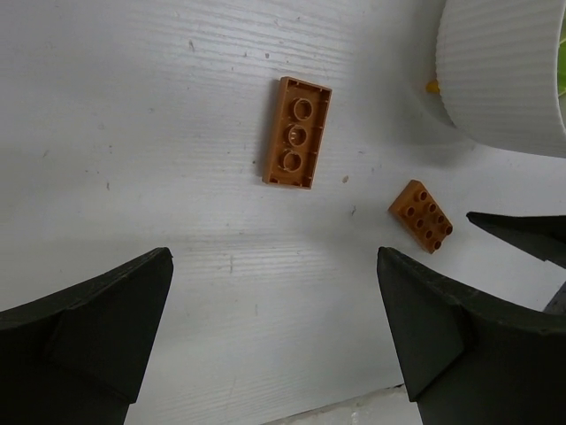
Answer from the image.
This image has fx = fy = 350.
What is the distance between the camera and point (57, 131) in mm? Roughly is fine. Just the number.
171
what's the gap in depth from point (11, 325) to point (251, 361)
Report lengths in mm. Roughly is fine. Just the number.
192
i need the depth for the studded lego at (421, 215)
Report lengths in mm. Roughly is fine. Just the number.
279
how much farther is point (210, 38) compared to point (87, 322)
Report lengths in mm. Roughly is fine. Just the number.
99
